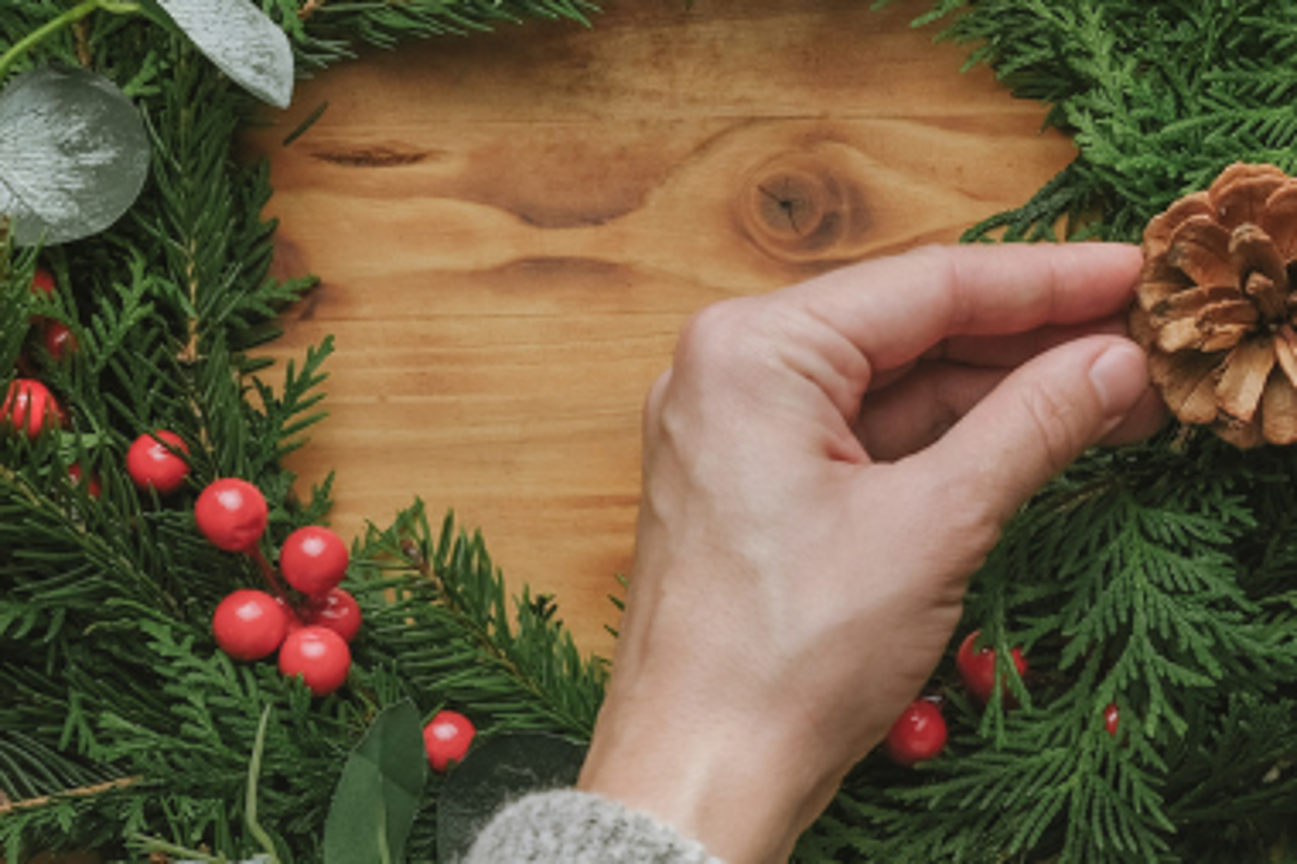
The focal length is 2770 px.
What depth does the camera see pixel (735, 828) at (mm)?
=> about 559 millimeters
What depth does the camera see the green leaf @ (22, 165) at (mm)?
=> about 633 millimeters
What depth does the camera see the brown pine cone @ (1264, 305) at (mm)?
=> about 602 millimeters
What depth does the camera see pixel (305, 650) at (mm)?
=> about 635 millimeters
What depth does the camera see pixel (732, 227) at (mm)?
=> about 674 millimeters
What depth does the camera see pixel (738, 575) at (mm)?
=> about 575 millimeters
